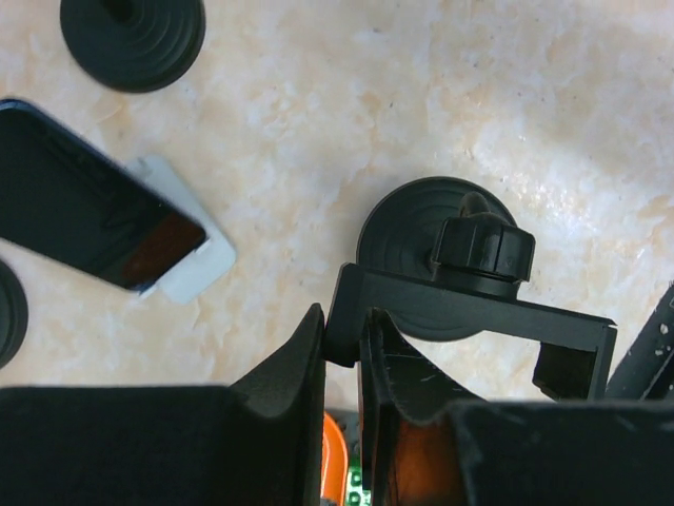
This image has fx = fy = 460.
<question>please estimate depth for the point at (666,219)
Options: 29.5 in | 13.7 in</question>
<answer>13.7 in</answer>
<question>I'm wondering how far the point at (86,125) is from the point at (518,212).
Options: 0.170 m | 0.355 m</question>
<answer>0.355 m</answer>
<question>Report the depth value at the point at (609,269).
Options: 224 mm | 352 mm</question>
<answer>352 mm</answer>
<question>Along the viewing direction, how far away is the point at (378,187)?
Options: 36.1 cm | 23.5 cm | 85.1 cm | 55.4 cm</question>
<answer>36.1 cm</answer>
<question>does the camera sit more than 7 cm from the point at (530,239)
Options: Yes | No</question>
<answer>Yes</answer>
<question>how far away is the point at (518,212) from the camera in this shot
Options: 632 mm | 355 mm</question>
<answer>355 mm</answer>
